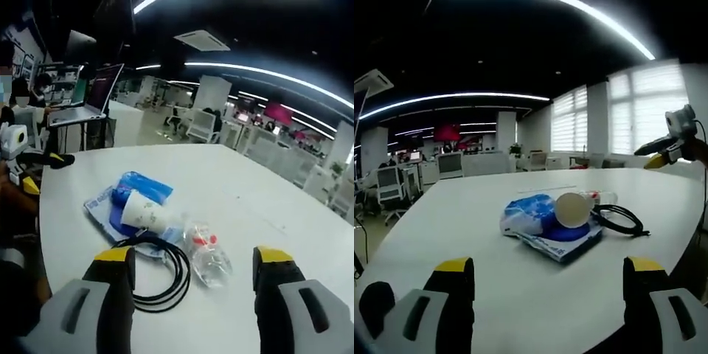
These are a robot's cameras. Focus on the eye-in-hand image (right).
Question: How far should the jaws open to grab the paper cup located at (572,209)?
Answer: Around 7.3 cm

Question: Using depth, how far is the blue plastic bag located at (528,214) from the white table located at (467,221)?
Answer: Around 19.7 cm

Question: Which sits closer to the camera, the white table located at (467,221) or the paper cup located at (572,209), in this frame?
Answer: The paper cup

